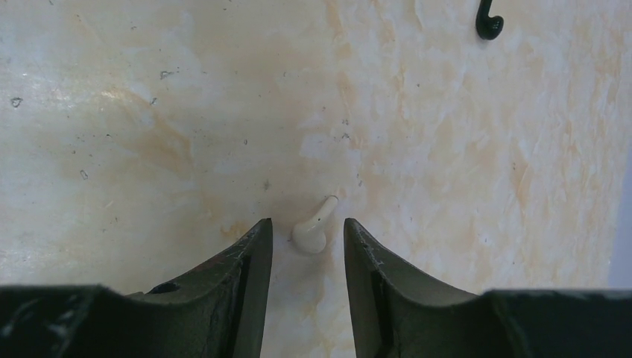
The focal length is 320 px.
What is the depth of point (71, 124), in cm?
10.9
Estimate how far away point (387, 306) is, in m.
0.063
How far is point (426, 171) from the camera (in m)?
0.206
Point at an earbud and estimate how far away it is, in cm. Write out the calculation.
Pixel: (488, 24)
Endpoints: (476, 17), (503, 23)
Apparent size = √((503 − 476)² + (23 − 17)²) = 28 px
Physical size ≈ 1.8 cm
Depth = focal length × physical size ÷ apparent size = 320 × 1.8 ÷ 28 = 20.6 cm
